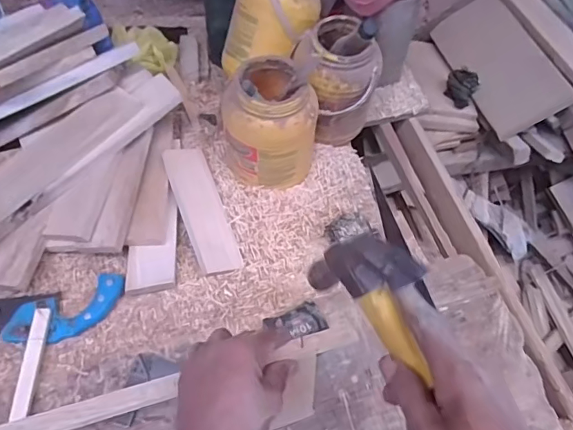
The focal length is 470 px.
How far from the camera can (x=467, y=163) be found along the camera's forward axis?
130.3 cm

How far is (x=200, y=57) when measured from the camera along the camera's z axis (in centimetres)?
102.5

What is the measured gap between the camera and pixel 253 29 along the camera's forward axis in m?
0.86

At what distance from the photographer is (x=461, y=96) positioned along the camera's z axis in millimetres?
1204

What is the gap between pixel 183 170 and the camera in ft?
2.72

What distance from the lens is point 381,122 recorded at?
101.2 cm

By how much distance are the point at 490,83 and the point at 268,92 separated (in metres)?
0.67

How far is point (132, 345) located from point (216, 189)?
296 mm

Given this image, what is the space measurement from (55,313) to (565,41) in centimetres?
131.1

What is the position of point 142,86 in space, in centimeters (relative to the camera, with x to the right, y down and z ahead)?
(-24.6, -22.0, 80.5)

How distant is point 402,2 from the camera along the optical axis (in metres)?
0.85

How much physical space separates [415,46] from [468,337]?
888 mm

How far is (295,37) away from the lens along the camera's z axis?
85.7 centimetres

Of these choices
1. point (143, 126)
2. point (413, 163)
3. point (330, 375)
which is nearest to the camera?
point (330, 375)

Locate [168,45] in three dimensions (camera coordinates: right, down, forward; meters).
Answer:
(-0.240, -0.344, 0.958)

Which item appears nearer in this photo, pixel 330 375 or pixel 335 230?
pixel 330 375

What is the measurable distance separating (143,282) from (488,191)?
41.56 inches

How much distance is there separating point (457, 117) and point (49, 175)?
97.4 centimetres

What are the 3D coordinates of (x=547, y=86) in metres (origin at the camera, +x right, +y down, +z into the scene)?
(0.639, -0.315, 1.154)

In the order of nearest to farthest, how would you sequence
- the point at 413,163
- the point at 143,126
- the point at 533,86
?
the point at 143,126
the point at 413,163
the point at 533,86

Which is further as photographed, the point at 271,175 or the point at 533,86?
the point at 533,86

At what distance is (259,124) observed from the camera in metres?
0.73

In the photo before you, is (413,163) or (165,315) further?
(413,163)
